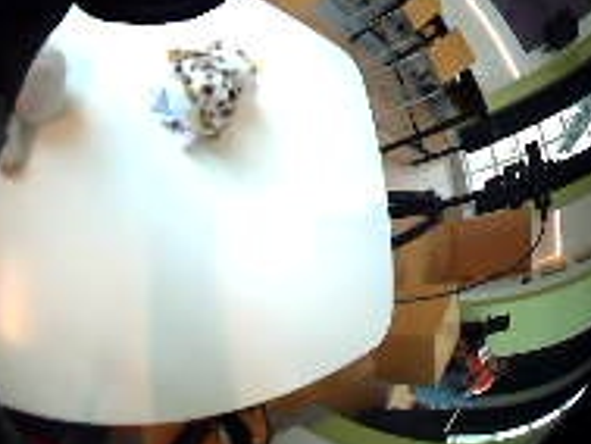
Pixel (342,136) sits 0.478 m from the camera.
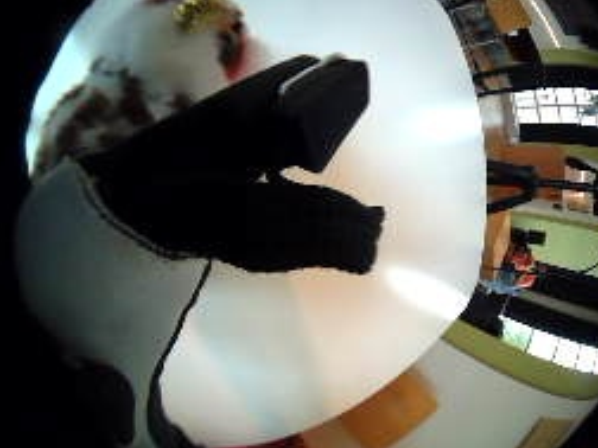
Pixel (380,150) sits 0.113 m from the camera.
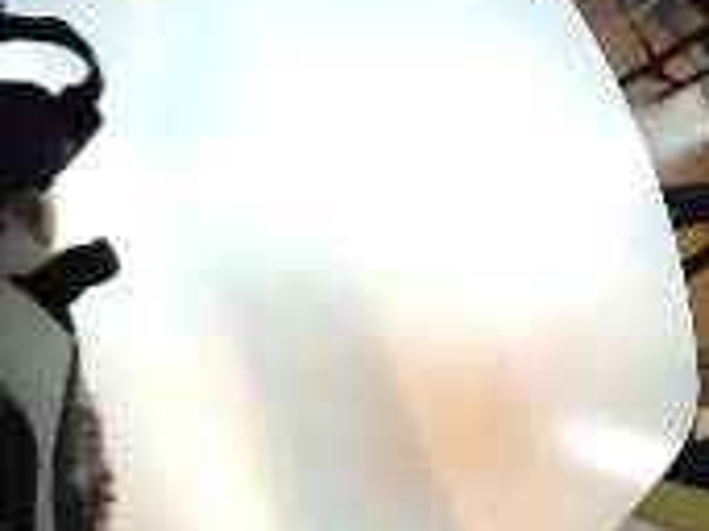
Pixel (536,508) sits 0.173 m from the camera.
